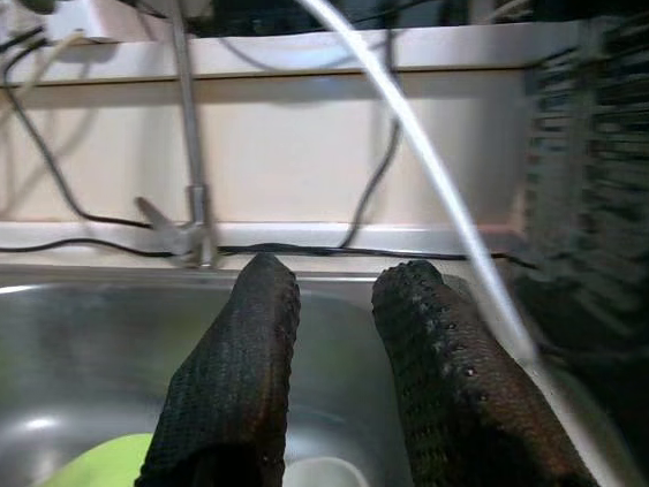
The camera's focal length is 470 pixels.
**From this vantage point, how far off is the point at (46, 295)?**
471 mm.

**From this vantage point, how far off is the point at (68, 78)?**
487 mm.

**From this vantage point, how far off is the point at (496, 206)?**
498 mm.

**From this vantage point, how far off is the point at (565, 400)?**
270 mm.

**From this vantage point, how far off is the point at (13, 298)?**
461 mm.

**From this vantage point, how far off is the point at (134, 175)?**
541 mm.

**Distance between the point at (496, 206) and the point at (68, 78) please**
483 mm.

